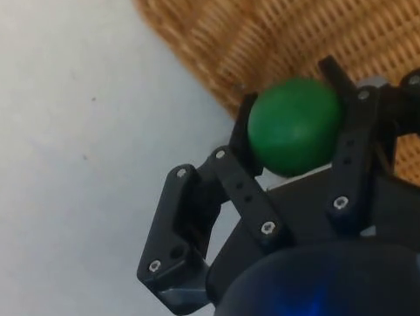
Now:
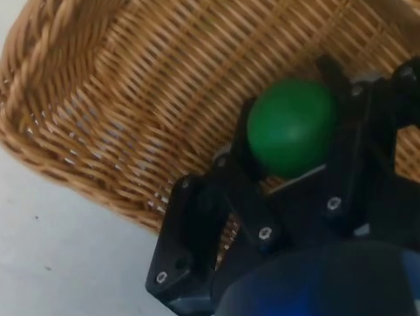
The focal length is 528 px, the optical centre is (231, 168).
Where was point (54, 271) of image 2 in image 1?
[89, 162]
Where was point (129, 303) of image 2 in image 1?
[151, 210]
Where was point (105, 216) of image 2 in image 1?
[161, 112]
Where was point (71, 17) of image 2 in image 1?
out of view
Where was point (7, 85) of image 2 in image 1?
out of view
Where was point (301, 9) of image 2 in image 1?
out of view
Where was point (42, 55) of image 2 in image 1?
out of view
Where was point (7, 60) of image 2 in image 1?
out of view
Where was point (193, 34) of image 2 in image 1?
out of view
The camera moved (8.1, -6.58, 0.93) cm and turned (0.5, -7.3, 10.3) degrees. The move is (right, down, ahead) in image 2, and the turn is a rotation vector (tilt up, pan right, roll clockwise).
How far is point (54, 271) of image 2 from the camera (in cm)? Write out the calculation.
Match in image 1: (89, 162)
Lens distortion: small
With the camera's turn undone = (89, 162) rotated by (-0.5, 7.3, -10.3) degrees = (160, 186)
Disparity in x = 160 − 54 = 106 px
Pixels from centre = 160 − 231 = -71 px
Depth = (focal length × move right − pixels from centre × move ahead) ÷ disparity = (528 × 8.1 − (-71) × 0.93) ÷ 106 = (4276.8 − (-66.03)) ÷ 106 = 4342.83 ÷ 106 = 41.0 cm
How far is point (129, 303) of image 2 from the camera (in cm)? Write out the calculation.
Match in image 1: (151, 210)
Lens distortion: small
With the camera's turn undone = (151, 210) rotated by (-0.5, 7.3, -10.3) degrees = (228, 222)
Disparity in x = 228 − 129 = 99 px
Pixels from centre = 228 − 231 = -3 px
Depth = (focal length × move right − pixels from centre × move ahead) ÷ disparity = (528 × 8.1 − (-3) × 0.93) ÷ 99 = (4276.8 − (-2.79)) ÷ 99 = 4279.59 ÷ 99 = 43.2 cm
